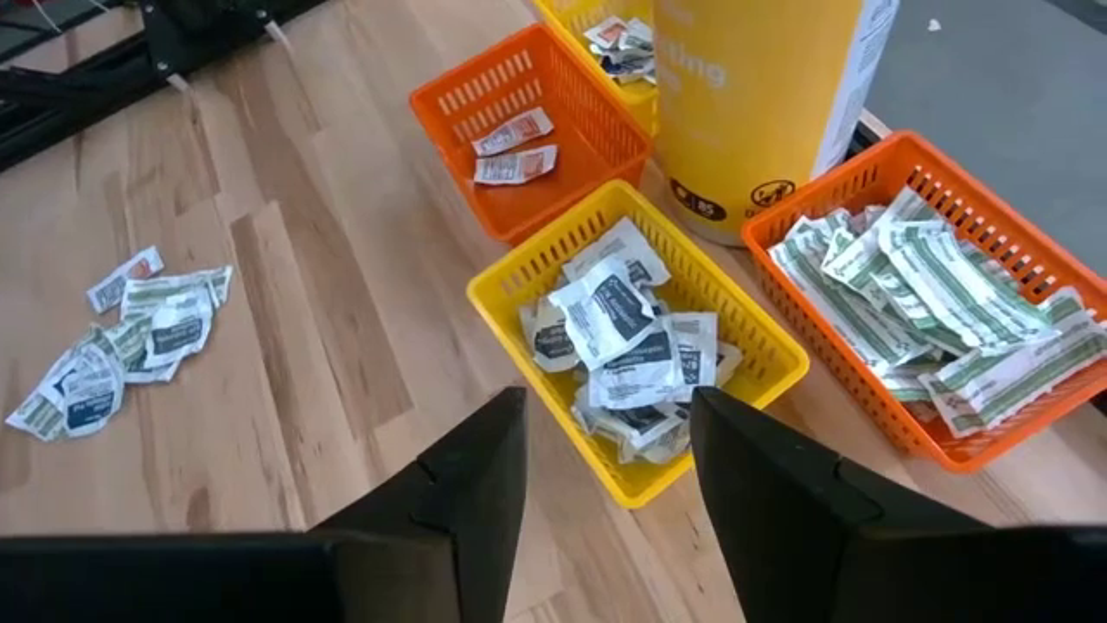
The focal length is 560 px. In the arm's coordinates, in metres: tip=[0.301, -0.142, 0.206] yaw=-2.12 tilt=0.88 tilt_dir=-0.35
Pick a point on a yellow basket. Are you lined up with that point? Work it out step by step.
Yellow basket: at (516, 279)
Going straight down, the gripper lands at: (676, 534)
Error right in the image ≈ -0.079 m
Error up in the image ≈ 0.137 m
Image right, in the arm's axes = (cos(yaw), sin(yaw)) = (cos(-2.12), sin(-2.12)) = (-0.522, -0.853)
Image up, in the arm's axes = (-sin(yaw), cos(yaw)) = (0.853, -0.522)
Move = error right × image right + error up × image up = -0.079 × (-0.522, -0.853) + 0.137 × (0.853, -0.522) = (0.158, -0.004) m
Target = tip + move = (0.301, -0.142) + (0.158, -0.004) = (0.459, -0.146) m
Distance to move = √(0.158² + (-0.004)²) = 0.158 m
Lined up (within 0.02 m)? 0.158 ≥ 0.02, so no
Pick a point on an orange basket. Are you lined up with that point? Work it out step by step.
Orange basket: at (905, 161)
Going straight down, the gripper lands at: (676, 534)
Error right in the image ≈ 0.145 m
Error up in the image ≈ 0.183 m
Image right, in the arm's axes = (cos(yaw), sin(yaw)) = (cos(-2.12), sin(-2.12)) = (-0.522, -0.853)
Image up, in the arm's axes = (-sin(yaw), cos(yaw)) = (0.853, -0.522)
Move = error right × image right + error up × image up = 0.145 × (-0.522, -0.853) + 0.183 × (0.853, -0.522) = (0.080, -0.219) m
Target = tip + move = (0.301, -0.142) + (0.080, -0.219) = (0.381, -0.361) m
Distance to move = √(0.080² + (-0.219)²) = 0.233 m
Lined up (within 0.02 m)? 0.233 ≥ 0.02, so no
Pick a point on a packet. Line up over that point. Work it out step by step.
Packet: at (528, 127)
Going straight down, the gripper lands at: (676, 534)
Error right in the image ≈ -0.085 m
Error up in the image ≈ 0.293 m
Image right, in the arm's axes = (cos(yaw), sin(yaw)) = (cos(-2.12), sin(-2.12)) = (-0.522, -0.853)
Image up, in the arm's axes = (-sin(yaw), cos(yaw)) = (0.853, -0.522)
Move = error right × image right + error up × image up = -0.085 × (-0.522, -0.853) + 0.293 × (0.853, -0.522) = (0.294, -0.080) m
Target = tip + move = (0.301, -0.142) + (0.294, -0.080) = (0.595, -0.222) m
Distance to move = √(0.294² + (-0.080)²) = 0.305 m
Lined up before moving (within 0.02 m)? 0.305 ≥ 0.02, so no
